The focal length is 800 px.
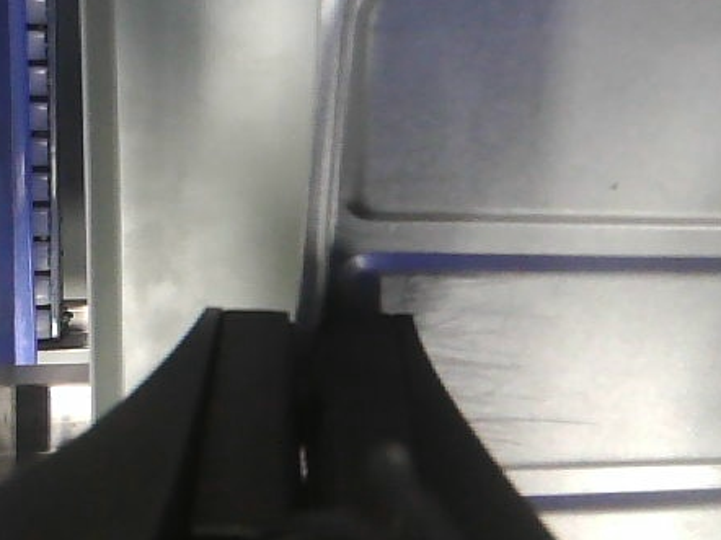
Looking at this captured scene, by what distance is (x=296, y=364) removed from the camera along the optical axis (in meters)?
0.103

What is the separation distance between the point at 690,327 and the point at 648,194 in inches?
1.07

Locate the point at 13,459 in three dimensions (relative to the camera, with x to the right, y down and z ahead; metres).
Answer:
(-0.113, 0.062, 0.263)

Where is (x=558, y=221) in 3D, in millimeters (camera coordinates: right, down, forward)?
(34, -9, 142)

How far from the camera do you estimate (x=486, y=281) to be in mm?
144

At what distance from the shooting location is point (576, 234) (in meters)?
0.144

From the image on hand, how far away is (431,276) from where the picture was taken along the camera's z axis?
0.140 metres

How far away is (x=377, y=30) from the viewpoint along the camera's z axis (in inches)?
4.83

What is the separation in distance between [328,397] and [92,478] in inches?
1.13

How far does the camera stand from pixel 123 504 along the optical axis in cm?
6.7

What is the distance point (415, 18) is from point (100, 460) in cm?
8.1

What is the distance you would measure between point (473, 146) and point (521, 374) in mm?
44

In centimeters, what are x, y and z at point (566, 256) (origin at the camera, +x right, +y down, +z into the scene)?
(3.6, -0.3, 14.6)

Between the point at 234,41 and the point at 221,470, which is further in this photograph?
the point at 234,41

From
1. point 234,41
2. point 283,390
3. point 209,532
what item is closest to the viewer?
point 209,532

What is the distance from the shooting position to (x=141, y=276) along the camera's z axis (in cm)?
23.5

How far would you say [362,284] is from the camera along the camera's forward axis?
136 mm

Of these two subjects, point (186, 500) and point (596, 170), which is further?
point (596, 170)

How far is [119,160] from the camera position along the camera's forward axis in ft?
0.766

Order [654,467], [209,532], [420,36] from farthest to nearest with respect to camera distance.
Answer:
[654,467] → [420,36] → [209,532]

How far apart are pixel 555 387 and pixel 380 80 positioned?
6.5 cm

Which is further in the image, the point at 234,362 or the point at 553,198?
the point at 553,198

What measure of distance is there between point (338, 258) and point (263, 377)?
0.038m
